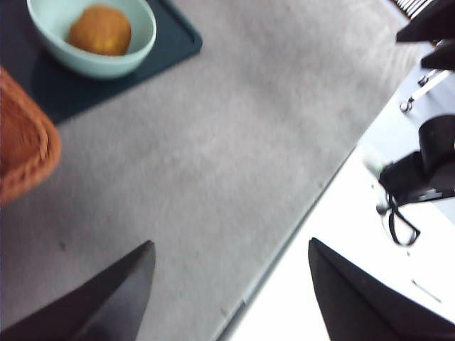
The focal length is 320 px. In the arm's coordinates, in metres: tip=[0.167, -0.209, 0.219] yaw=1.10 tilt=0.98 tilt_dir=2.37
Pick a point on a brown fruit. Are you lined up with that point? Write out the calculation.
Brown fruit: pixel (102, 31)
Going straight down, the gripper lands at: (143, 318)
Error right in the picture ≈ -0.089 m
Error up in the picture ≈ 0.257 m
Picture right, in the arm's axes = (cos(yaw), sin(yaw)) = (cos(1.10), sin(1.10)) = (0.454, 0.891)
Picture up, in the arm's axes = (-sin(yaw), cos(yaw)) = (-0.891, 0.454)
Move = error right × picture right + error up × picture up = -0.089 × (0.454, 0.891) + 0.257 × (-0.891, 0.454) = (-0.269, 0.037) m
Goal = tip + move = (0.167, -0.209) + (-0.269, 0.037) = (-0.102, -0.172) m
Length of the move = √((-0.269)² + 0.037²) = 0.272 m
Lined up (within 0.02 m)? 0.272 ≥ 0.02, so no
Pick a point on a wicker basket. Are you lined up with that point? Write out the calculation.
Wicker basket: pixel (30, 147)
Going straight down, the gripper lands at: (143, 318)
Error right in the picture ≈ -0.112 m
Error up in the picture ≈ 0.109 m
Picture right, in the arm's axes = (cos(yaw), sin(yaw)) = (cos(1.10), sin(1.10)) = (0.454, 0.891)
Picture up, in the arm's axes = (-sin(yaw), cos(yaw)) = (-0.891, 0.454)
Move = error right × picture right + error up × picture up = -0.112 × (0.454, 0.891) + 0.109 × (-0.891, 0.454) = (-0.148, -0.050) m
Goal = tip + move = (0.167, -0.209) + (-0.148, -0.050) = (0.019, -0.259) m
Length of the move = √((-0.148)² + (-0.050)²) = 0.156 m
Lined up (within 0.02 m)? 0.156 ≥ 0.02, so no
